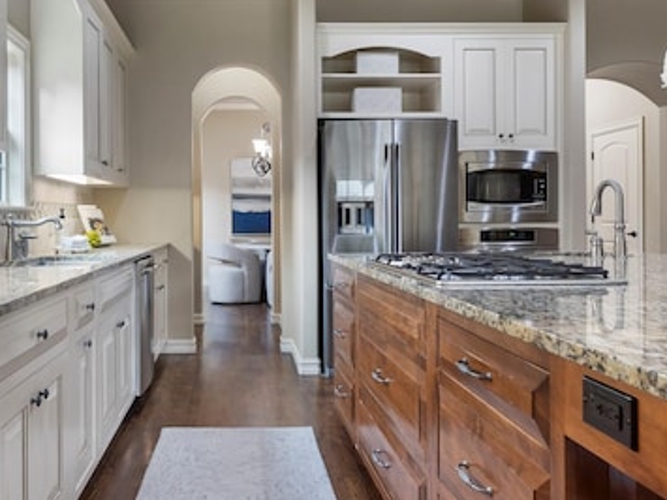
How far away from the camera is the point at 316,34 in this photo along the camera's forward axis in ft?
13.4

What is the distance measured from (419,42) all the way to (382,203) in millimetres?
1301

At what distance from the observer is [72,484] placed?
1897 mm

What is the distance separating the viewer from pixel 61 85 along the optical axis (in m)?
3.03

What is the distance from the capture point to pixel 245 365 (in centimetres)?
420

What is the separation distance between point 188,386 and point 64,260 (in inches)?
51.1

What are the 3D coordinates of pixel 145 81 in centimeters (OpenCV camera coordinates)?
(-159, -142, 437)

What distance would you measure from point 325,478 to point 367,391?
1.54 feet

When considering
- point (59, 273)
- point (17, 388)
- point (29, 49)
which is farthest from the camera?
point (29, 49)

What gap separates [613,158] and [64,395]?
659 cm

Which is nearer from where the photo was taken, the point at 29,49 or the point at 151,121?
the point at 29,49

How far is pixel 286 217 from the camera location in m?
4.88

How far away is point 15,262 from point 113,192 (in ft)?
6.78

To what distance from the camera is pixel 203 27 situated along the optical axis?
439cm

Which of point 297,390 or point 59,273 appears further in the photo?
point 297,390

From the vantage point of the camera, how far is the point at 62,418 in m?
1.77

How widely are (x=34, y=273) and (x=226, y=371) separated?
7.30 ft

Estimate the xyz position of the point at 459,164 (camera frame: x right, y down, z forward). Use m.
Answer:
(0.91, -0.65, 4.26)

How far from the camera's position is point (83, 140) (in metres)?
3.06

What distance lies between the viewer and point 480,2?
4780 millimetres

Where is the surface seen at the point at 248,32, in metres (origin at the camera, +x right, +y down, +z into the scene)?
(-0.72, -1.82, 4.44)

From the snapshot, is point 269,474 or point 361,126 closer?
point 269,474

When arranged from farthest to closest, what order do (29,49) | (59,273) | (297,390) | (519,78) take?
(519,78) → (297,390) → (29,49) → (59,273)
